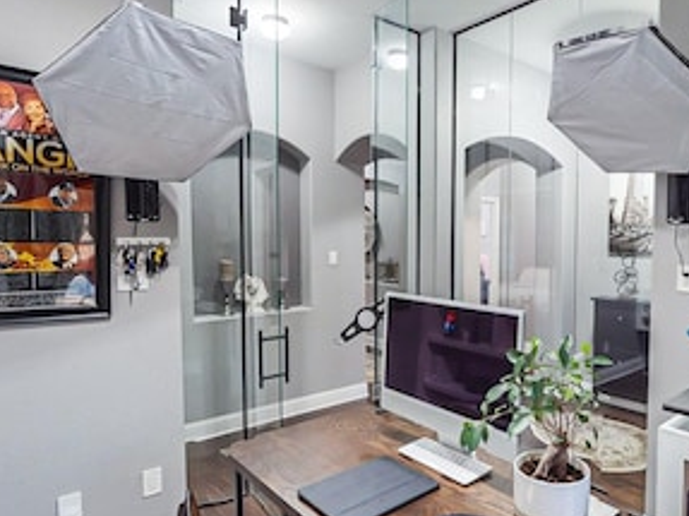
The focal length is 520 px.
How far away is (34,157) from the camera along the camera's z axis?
226cm

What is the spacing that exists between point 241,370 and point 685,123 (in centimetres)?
258

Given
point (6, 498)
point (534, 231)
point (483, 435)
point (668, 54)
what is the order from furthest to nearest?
point (534, 231) > point (6, 498) > point (668, 54) > point (483, 435)

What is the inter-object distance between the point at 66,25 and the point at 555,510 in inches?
98.5

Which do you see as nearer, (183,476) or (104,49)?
(104,49)

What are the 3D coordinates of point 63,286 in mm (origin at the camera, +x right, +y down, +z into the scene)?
(-1061, 119, 2329)

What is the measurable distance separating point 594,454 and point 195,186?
9.58 feet

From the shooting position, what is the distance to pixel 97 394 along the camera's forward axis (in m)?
2.42

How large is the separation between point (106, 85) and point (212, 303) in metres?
1.63

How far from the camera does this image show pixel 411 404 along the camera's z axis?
1737 mm

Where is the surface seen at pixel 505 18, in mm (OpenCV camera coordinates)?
(1107, -1581, 3323)

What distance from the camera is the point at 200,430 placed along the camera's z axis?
333 cm

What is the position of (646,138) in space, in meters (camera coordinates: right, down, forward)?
(1.15, -0.45, 1.79)

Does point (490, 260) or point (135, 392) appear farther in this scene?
point (490, 260)

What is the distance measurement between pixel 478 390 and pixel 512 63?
8.83ft

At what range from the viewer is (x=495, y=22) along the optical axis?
340 cm

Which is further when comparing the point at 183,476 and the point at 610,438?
the point at 610,438

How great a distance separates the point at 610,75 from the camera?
173 centimetres

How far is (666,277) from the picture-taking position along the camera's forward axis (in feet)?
7.29

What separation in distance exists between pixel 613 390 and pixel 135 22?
3.74 metres

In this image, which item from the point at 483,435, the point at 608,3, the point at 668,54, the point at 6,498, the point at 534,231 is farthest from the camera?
the point at 534,231

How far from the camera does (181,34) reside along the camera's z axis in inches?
75.4

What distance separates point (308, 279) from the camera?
14.9 feet
